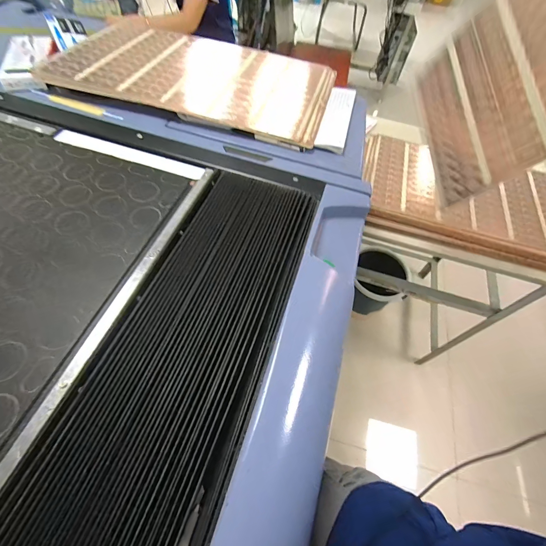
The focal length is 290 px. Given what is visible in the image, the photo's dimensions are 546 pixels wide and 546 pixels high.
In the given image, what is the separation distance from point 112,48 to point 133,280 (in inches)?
22.27

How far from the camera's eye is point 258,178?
1.537 feet

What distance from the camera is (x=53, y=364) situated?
301 mm

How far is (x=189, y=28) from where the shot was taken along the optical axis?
1.182m

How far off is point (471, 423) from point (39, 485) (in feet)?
4.830

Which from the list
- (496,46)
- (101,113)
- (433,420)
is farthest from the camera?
(433,420)

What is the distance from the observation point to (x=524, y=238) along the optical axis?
675 millimetres

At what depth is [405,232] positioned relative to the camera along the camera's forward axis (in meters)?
0.714

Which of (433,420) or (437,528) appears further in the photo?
(433,420)

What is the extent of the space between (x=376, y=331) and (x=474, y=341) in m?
0.418

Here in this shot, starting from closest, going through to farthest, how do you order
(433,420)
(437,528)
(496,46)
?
1. (437,528)
2. (496,46)
3. (433,420)

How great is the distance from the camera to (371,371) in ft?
4.245

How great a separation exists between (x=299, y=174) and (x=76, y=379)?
40.4 centimetres

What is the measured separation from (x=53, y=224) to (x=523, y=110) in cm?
65.9

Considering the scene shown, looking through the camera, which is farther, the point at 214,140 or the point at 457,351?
the point at 457,351

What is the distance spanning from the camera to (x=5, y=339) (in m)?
0.307

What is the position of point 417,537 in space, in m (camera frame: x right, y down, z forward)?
(0.174, 0.319, 0.355)

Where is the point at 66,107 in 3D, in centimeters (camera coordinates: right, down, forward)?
(-36.5, -29.3, 52.0)

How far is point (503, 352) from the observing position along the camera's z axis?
1.286 m

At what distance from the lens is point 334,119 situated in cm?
55.6

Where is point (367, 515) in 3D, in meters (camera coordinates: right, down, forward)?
(0.129, 0.331, 0.402)

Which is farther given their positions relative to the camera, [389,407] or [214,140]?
[389,407]

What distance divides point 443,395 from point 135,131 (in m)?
1.419
